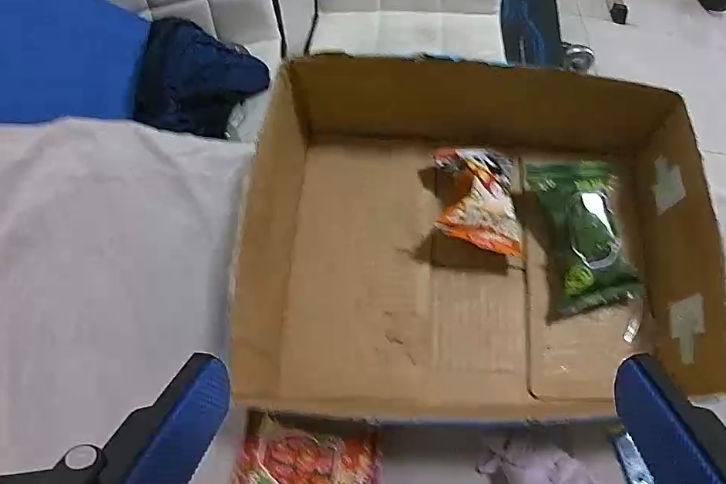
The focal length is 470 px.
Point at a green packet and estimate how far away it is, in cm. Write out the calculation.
Position in the image: (582, 226)
Opposite edges: (569, 161), (599, 308)
Apparent size = sqrt((599 - 569)^2 + (308 - 161)^2) = 150 px
Actual size ≈ 12.2 cm
Depth = focal length * actual size / apparent size = 470 * 12.2 / 150 = 38.2 cm
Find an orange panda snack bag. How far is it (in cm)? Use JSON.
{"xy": [478, 203], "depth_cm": 35.5}
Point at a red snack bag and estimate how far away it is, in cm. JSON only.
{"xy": [304, 468], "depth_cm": 29.0}
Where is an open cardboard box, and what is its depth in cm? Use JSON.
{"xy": [262, 233], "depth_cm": 30.6}
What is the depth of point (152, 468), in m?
0.068
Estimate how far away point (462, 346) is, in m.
0.355
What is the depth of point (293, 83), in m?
0.347
